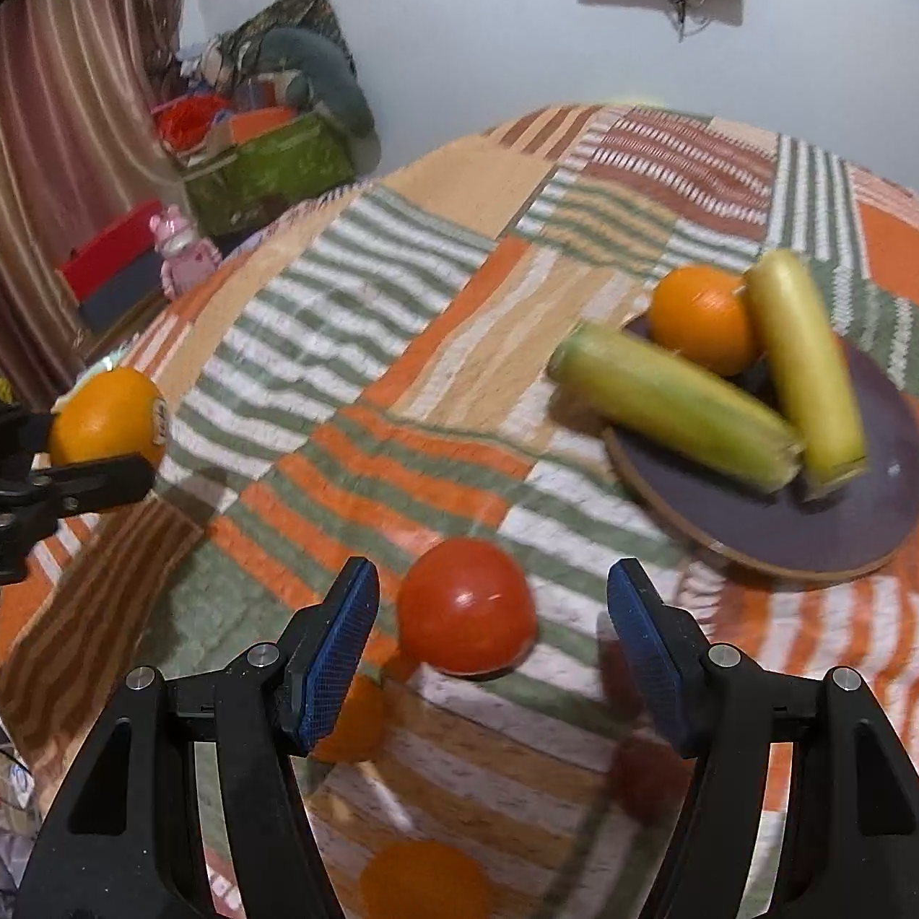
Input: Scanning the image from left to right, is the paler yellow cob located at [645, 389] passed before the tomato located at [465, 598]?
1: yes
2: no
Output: 2
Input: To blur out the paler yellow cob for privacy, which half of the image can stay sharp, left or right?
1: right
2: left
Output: 2
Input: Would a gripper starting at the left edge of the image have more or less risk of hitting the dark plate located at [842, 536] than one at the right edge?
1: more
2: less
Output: 2
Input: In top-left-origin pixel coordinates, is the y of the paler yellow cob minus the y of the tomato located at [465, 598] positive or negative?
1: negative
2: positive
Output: 1
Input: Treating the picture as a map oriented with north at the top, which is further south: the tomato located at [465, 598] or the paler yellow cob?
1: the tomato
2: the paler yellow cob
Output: 1
